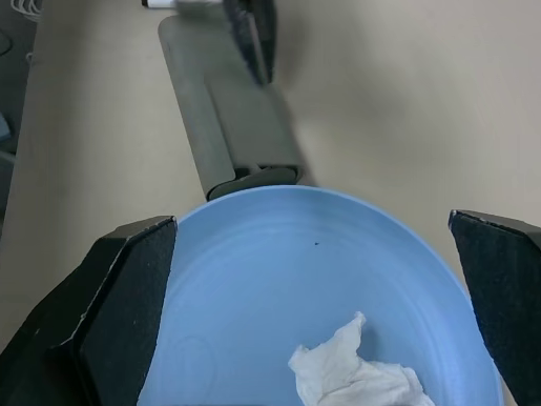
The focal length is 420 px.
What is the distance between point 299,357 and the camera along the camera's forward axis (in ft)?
0.594

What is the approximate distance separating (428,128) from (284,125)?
0.341ft

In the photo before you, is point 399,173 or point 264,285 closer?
point 264,285

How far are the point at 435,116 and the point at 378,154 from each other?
0.194 feet

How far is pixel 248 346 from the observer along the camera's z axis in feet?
0.673

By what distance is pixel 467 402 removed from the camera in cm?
19.1

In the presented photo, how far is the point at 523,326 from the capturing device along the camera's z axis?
7.6 cm

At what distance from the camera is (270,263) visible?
0.736ft

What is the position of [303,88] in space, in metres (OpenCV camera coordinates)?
(0.023, -0.081, 0.293)

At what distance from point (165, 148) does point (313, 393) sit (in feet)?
0.545

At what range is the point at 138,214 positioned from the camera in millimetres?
241

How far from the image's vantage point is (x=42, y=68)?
289mm

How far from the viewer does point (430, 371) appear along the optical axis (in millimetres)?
202

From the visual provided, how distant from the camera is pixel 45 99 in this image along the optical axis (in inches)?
10.87

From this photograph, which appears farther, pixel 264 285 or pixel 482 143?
pixel 482 143

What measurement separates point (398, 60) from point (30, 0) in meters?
1.423

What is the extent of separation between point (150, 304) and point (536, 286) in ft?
0.235

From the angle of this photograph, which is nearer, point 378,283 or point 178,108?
point 378,283

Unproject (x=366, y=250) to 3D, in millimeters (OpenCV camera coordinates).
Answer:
(52, 26, 229)

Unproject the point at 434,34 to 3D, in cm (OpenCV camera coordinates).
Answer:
(13.6, -14.0, 33.8)

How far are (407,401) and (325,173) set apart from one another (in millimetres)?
133
